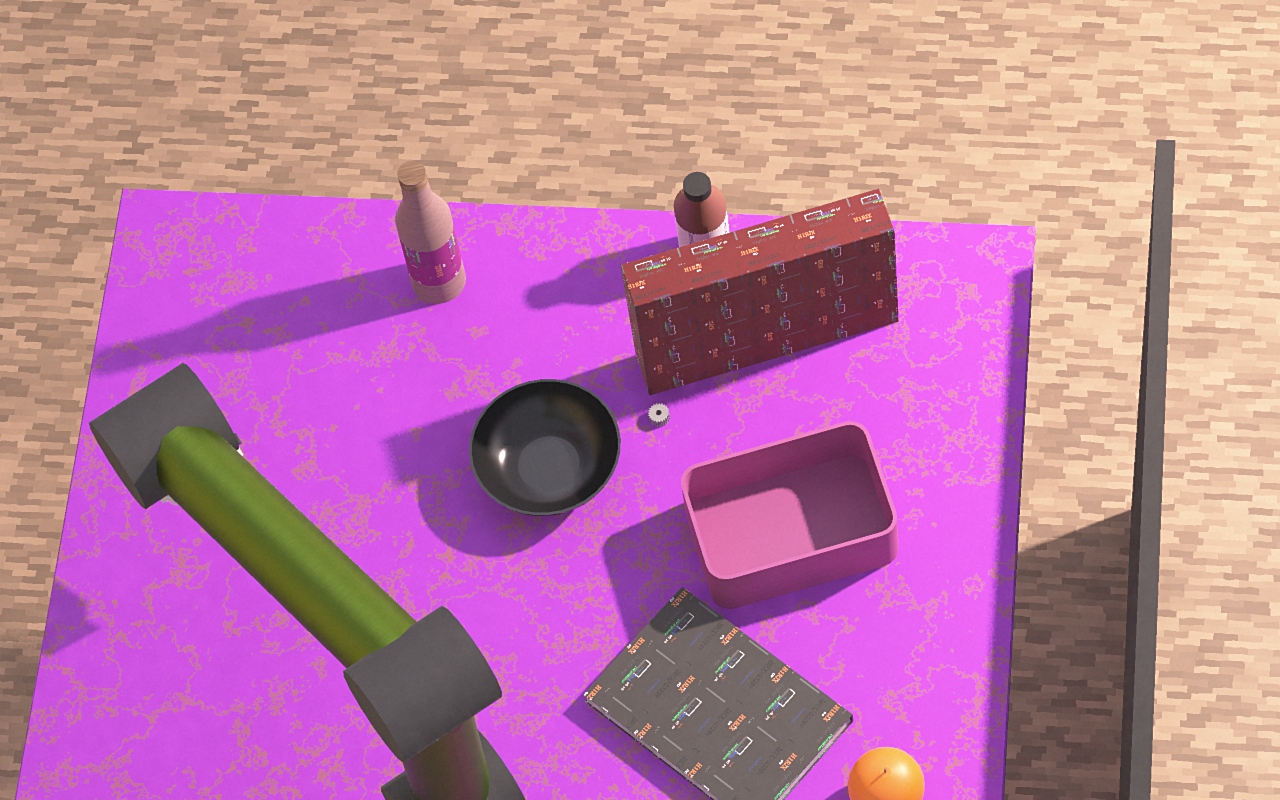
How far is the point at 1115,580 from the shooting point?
4940 millimetres

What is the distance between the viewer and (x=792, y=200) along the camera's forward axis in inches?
205.78

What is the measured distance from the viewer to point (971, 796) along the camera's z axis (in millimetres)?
4057

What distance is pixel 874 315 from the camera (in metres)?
4.287

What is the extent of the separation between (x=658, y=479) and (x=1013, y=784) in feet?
2.672

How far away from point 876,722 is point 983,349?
448mm

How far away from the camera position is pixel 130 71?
5402 mm

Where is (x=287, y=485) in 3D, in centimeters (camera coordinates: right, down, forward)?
(-37.9, 9.2, 428.3)

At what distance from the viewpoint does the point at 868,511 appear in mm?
4211

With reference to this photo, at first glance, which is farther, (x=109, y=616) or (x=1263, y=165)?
(x=1263, y=165)

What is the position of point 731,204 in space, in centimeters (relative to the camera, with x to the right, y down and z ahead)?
(12.0, -25.6, 523.1)

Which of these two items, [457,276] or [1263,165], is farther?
[1263,165]

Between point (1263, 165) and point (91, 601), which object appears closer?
point (91, 601)

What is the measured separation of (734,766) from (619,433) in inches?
15.41

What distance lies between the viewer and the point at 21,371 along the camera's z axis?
5.200 metres

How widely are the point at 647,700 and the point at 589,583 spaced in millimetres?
158

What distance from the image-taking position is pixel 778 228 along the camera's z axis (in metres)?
4.150
